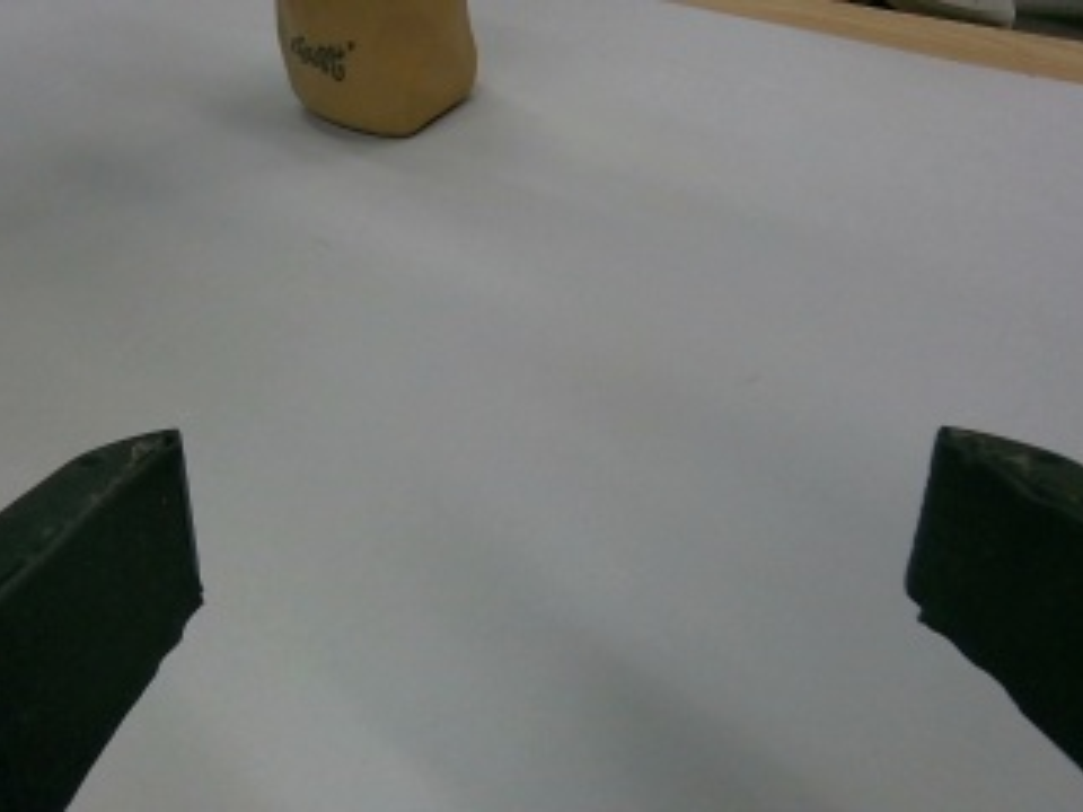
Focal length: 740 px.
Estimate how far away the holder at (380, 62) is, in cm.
31.2
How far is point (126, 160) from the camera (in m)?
0.32
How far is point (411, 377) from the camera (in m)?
0.21
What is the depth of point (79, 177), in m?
0.31
